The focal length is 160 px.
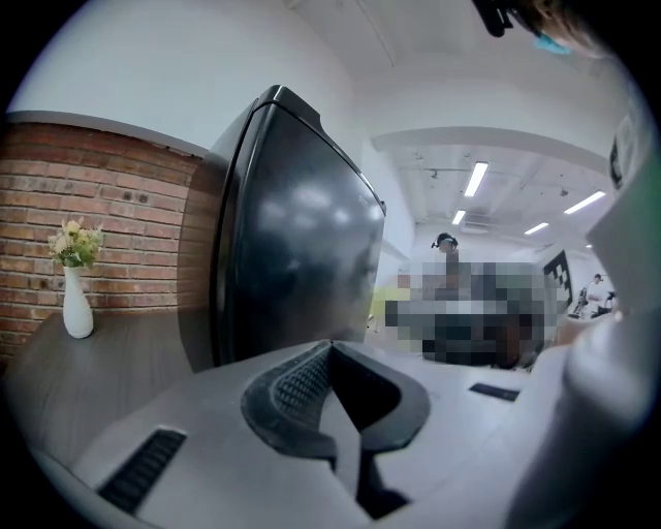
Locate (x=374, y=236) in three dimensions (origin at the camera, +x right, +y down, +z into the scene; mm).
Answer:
(107, -65, 364)

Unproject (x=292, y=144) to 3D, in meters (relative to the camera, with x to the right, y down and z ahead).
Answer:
(-0.037, -0.121, 0.133)

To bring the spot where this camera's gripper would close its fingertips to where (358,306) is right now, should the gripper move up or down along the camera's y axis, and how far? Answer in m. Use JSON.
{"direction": "down", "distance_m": 0.048}

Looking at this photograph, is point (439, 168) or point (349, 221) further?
point (439, 168)

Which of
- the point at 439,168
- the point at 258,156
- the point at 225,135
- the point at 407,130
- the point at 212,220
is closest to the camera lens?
the point at 258,156

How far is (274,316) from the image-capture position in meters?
0.154

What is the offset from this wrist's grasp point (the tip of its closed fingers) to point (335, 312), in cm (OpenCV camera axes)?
(0.1, 3.2, 15.2)

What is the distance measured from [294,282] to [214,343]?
11.0 cm

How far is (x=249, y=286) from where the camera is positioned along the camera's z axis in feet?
0.423

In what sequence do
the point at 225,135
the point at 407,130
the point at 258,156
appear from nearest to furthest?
the point at 258,156
the point at 225,135
the point at 407,130

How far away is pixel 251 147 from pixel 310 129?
0.251ft

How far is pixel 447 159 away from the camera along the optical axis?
6.941 ft

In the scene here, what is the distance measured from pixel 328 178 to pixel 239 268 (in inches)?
6.00

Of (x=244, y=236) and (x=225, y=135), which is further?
(x=225, y=135)

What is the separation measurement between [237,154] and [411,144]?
62.06 inches

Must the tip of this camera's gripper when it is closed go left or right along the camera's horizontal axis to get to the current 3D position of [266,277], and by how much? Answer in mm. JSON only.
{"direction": "left", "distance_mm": 67}

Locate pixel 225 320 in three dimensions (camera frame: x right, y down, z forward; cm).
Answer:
(-9.3, 5.2, 12.1)

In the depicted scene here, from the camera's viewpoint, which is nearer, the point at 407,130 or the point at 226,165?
the point at 226,165

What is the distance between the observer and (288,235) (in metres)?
0.154

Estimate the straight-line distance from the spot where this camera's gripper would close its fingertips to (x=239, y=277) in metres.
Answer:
0.095

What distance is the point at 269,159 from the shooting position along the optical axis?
0.120 metres

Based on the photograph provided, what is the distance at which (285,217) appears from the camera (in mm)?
147

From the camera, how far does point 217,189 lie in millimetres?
137

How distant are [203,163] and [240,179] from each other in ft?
0.740

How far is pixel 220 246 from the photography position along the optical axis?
122 millimetres

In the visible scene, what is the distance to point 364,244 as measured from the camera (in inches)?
12.44

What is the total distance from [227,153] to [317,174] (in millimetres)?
107
